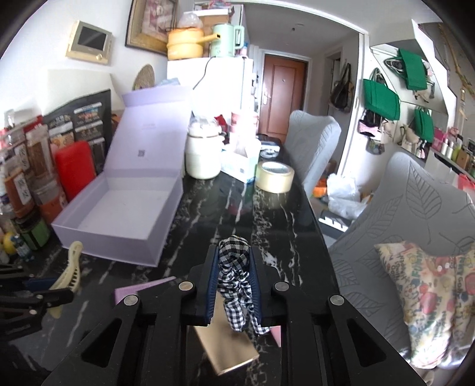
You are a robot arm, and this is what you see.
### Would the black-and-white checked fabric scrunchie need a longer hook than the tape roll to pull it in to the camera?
No.

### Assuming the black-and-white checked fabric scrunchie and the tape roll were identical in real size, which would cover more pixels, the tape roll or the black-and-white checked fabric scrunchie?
The black-and-white checked fabric scrunchie.

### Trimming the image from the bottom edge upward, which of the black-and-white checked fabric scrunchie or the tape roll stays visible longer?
The tape roll.

